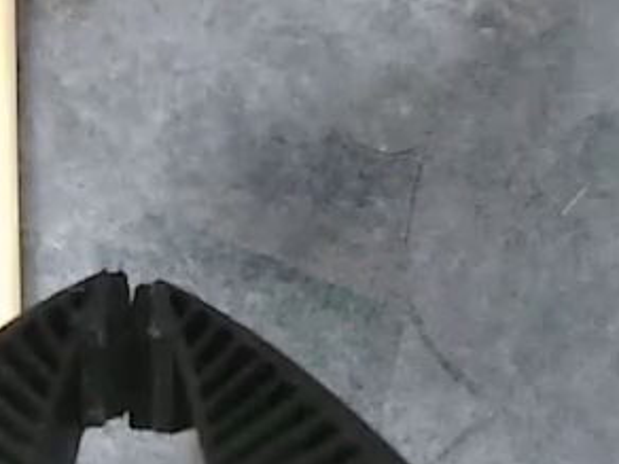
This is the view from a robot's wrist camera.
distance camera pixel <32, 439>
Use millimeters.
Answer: 99 millimeters
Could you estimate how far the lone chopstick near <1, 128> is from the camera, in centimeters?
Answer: 15.1 centimeters
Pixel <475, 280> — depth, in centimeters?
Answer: 16.3 centimeters
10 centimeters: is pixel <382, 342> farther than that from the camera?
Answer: Yes
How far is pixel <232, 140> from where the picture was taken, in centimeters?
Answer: 15.9 centimeters
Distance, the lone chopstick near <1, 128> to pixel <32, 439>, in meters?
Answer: 0.068 meters
